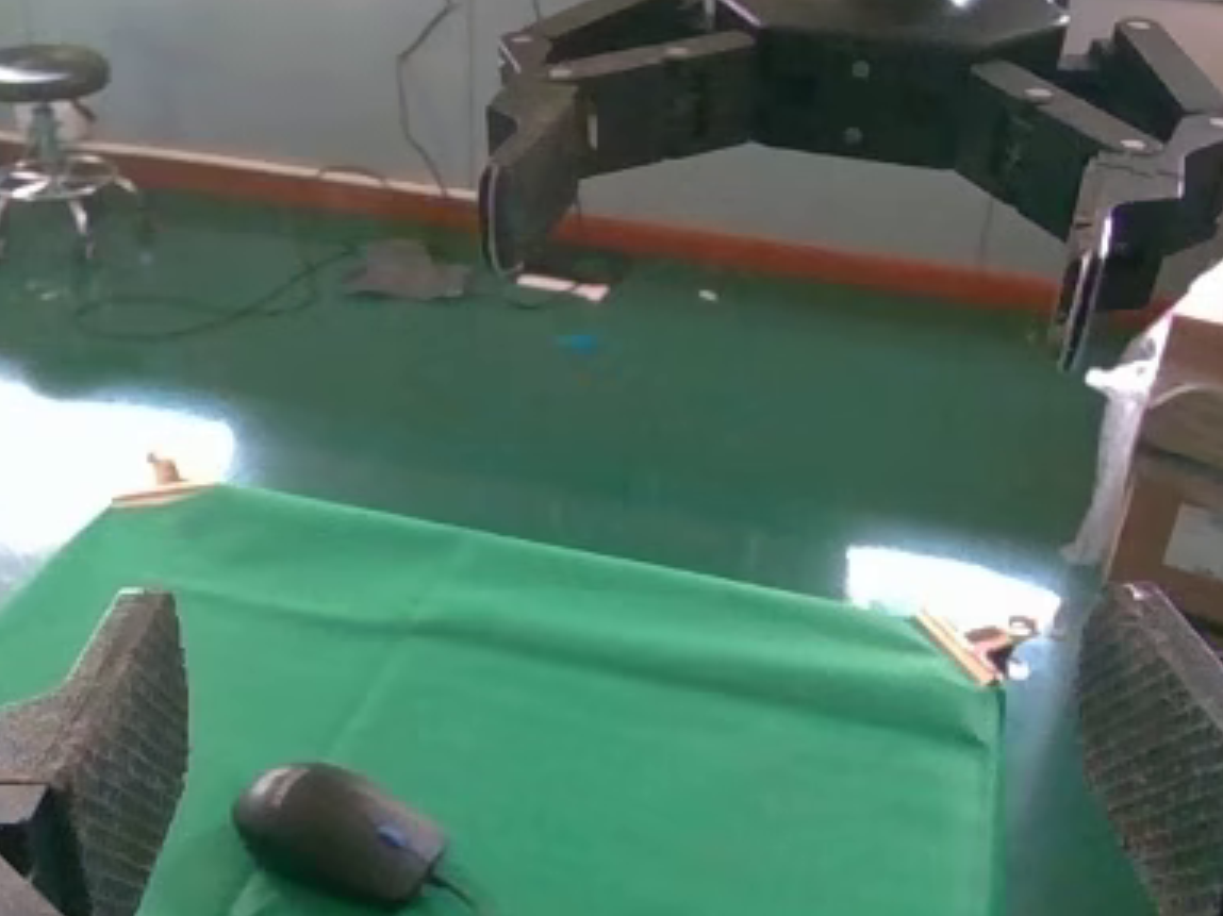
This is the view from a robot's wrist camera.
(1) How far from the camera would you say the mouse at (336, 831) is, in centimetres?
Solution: 67 centimetres
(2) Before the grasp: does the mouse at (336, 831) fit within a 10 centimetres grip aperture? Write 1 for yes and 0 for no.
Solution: 1
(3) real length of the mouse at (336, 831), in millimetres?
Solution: 106 millimetres
